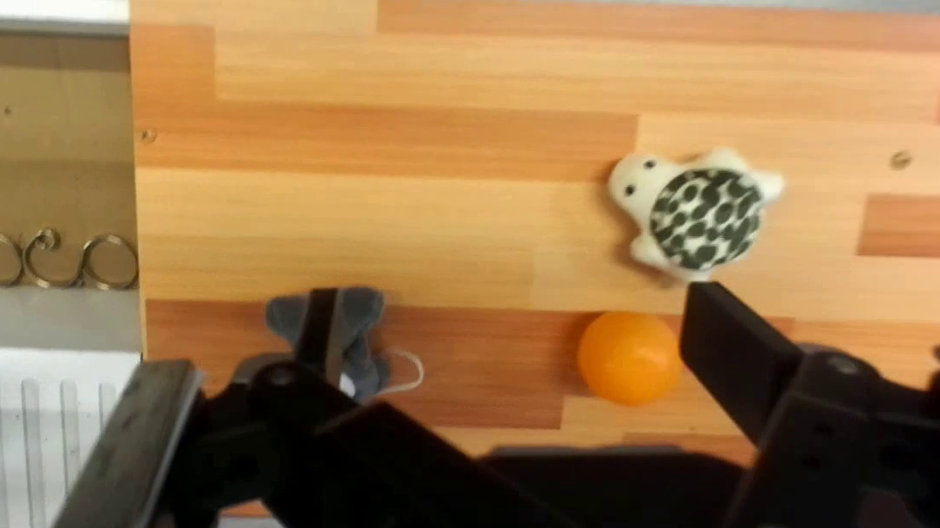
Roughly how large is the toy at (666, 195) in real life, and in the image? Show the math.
True span: about 6.5 cm
Edge pixels: (615, 168), (753, 241)
Span in pixels = sqrt((753 - 615)^2 + (241 - 168)^2) = 156 px
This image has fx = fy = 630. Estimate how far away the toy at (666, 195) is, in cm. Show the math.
Distance = focal length * true span / span in pixels = 630 * 6.5 / 156 = 26.2 cm
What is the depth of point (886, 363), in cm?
31.5
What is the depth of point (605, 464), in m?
0.09
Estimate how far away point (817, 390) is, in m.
0.11
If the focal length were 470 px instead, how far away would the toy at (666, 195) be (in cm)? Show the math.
Distance = focal length * true span / span in pixels = 470 * 6.5 / 156 = 19.6 cm
